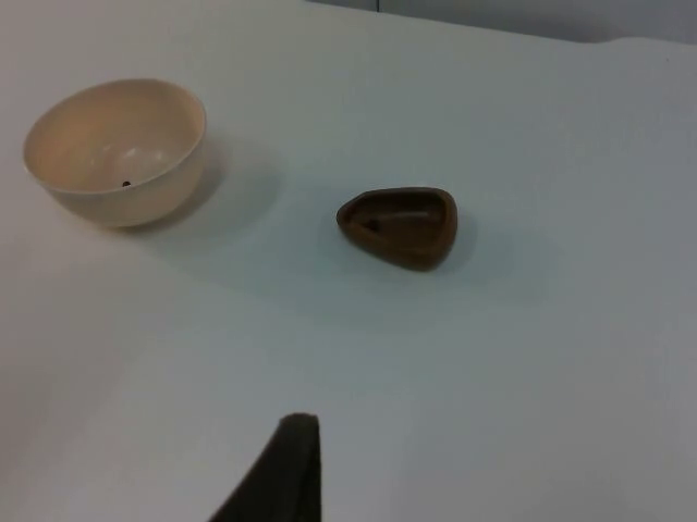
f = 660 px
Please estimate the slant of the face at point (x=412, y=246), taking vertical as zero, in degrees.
66
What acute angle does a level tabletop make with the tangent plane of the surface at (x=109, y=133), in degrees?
67
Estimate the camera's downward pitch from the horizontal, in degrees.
48
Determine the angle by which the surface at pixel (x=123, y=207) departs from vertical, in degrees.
14
